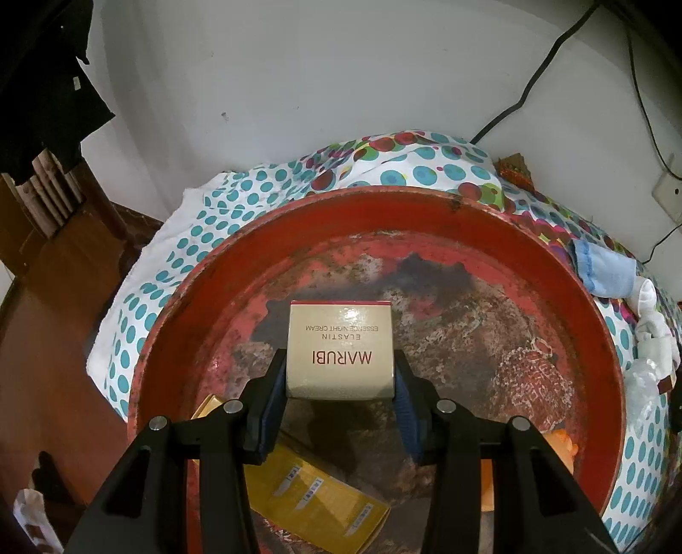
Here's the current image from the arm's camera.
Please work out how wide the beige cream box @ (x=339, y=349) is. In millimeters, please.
45 mm
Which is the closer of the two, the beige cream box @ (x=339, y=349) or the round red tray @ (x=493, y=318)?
the beige cream box
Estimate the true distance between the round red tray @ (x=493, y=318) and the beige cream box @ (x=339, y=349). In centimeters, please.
12.9 cm
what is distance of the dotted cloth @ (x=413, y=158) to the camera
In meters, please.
0.234 m
